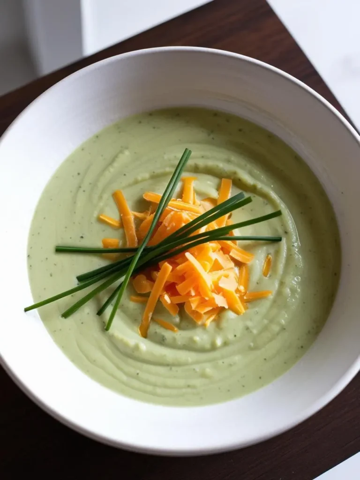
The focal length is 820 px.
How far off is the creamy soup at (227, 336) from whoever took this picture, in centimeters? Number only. 34.0
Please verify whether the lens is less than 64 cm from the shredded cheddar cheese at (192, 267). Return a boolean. true
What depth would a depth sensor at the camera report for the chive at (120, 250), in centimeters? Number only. 34.5
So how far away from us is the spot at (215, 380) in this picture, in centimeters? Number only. 33.5
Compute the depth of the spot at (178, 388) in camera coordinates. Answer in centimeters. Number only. 33.4
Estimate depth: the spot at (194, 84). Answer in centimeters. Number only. 37.0
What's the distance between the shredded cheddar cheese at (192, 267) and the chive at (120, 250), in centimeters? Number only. 3.2
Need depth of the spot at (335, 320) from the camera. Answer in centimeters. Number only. 34.5
